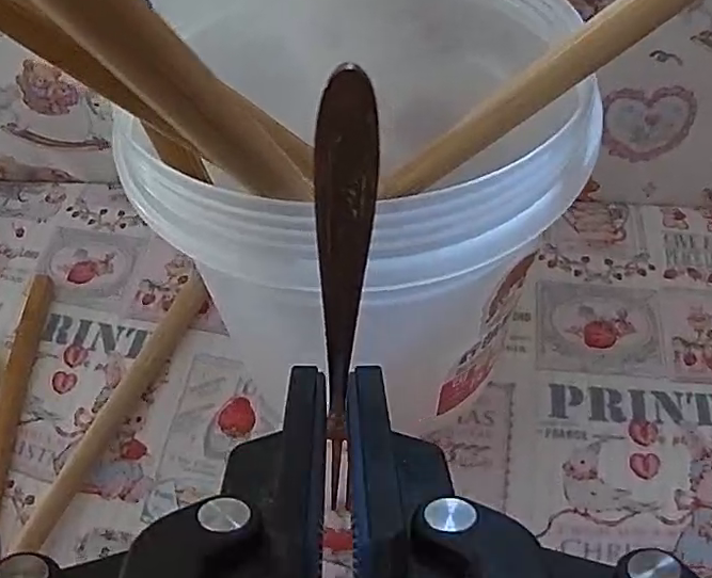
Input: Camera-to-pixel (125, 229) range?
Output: around 23.1 cm
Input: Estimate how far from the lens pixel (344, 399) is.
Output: around 11.2 cm
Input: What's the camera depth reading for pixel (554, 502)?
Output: around 16.5 cm
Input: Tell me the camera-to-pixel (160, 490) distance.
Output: around 17.2 cm
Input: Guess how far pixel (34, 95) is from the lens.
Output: around 20.6 cm
